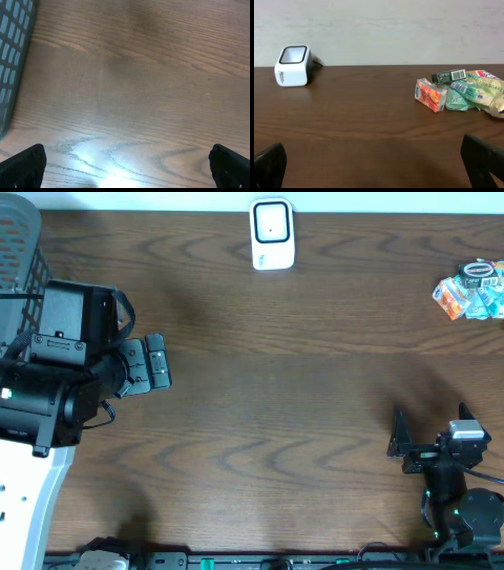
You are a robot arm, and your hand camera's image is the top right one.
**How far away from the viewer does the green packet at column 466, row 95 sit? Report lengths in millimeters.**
357 mm

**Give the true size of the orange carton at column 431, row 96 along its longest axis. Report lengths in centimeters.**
7.2 cm

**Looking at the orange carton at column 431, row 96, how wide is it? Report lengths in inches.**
2.0 in

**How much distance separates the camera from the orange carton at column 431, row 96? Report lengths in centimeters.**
36.8 cm

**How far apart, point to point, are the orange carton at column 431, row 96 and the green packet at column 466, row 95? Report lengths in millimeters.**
71 mm

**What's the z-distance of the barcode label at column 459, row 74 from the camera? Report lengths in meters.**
0.384 m

